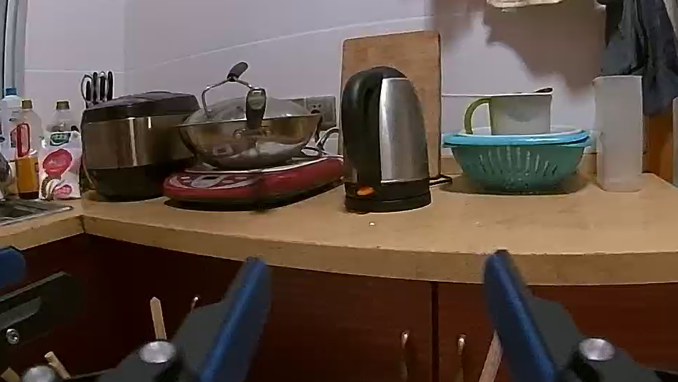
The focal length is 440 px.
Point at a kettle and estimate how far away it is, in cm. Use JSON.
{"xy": [381, 114], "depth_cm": 68.7}
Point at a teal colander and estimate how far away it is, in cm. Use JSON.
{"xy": [496, 161], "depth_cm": 75.9}
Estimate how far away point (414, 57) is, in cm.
104.3
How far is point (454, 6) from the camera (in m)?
1.028
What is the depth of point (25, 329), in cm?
10.7
